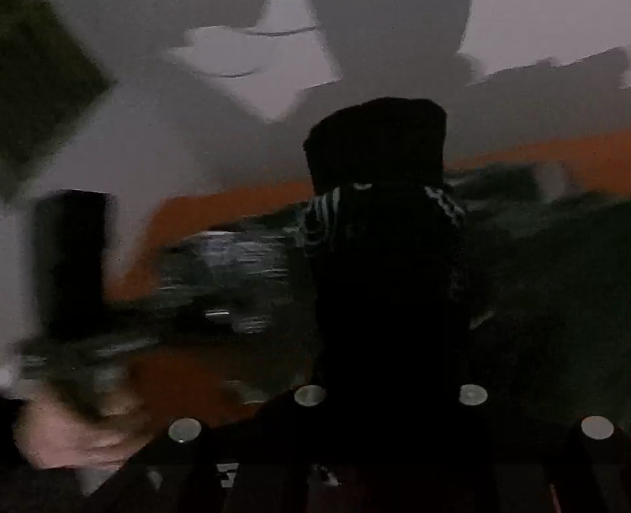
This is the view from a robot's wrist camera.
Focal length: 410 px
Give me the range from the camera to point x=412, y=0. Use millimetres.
496
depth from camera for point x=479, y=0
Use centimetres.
45.7
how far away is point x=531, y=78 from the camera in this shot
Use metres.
0.527
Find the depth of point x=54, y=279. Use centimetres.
16.5
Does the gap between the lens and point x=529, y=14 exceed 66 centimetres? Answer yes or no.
No.
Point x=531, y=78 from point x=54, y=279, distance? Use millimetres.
649
